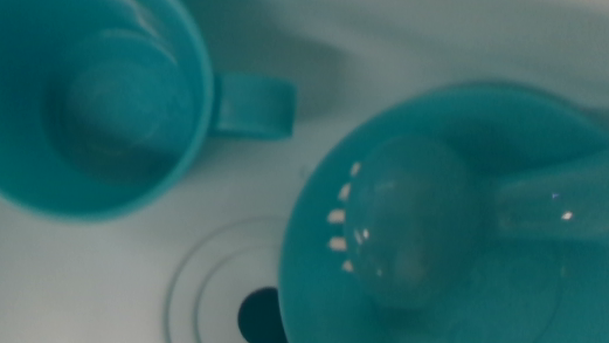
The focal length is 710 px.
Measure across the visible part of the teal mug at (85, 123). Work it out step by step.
Physical size ≈ 5.6 cm
Opposite edges: (21, 205), (180, 3)
Apparent size = √((180 - 21)² + (205 - 3)²) = 257 px
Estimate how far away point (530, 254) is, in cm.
18.7
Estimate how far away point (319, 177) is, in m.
0.183
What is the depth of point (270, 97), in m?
0.159
